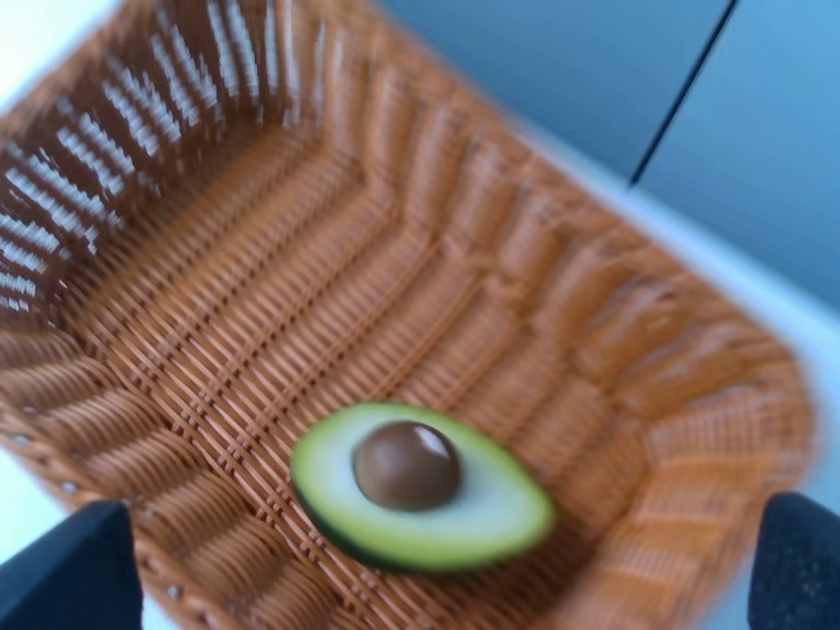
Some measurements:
The basket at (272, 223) is to the right of the end effector, true?
1. No 2. Yes
Answer: 1
distance from fingertips to the avocado?
1. 0.104 m 2. 0.074 m 3. 0.146 m 4. 0.053 m
Answer: 3
Depth to the basket, please.
1. 0.344 m 2. 0.198 m 3. 0.598 m 4. 0.114 m
Answer: 1
